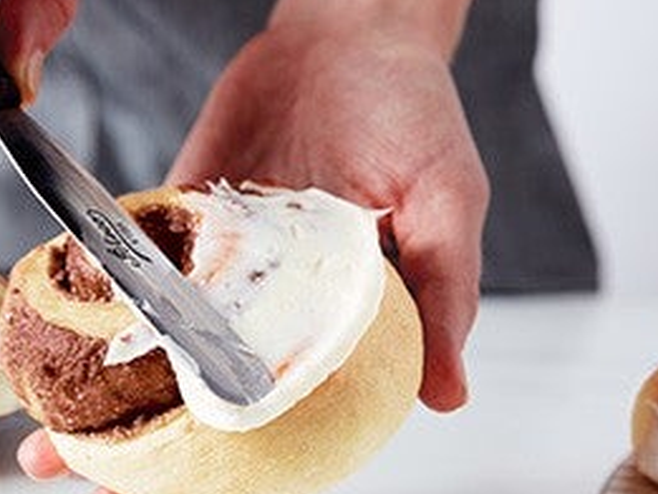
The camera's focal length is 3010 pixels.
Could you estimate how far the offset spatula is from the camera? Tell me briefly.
Depth: 30.4 inches.
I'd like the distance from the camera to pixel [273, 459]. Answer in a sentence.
I'd say 29.8 inches.
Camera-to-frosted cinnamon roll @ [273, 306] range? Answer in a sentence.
The frosted cinnamon roll @ [273, 306] sits about 30.2 inches away.
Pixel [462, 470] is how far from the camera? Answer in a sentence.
It's 36.3 inches away.
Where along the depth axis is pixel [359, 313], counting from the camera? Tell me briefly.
30.1 inches, roughly.
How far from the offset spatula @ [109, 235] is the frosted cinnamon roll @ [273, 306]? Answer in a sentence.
That's roughly 1.8 inches.
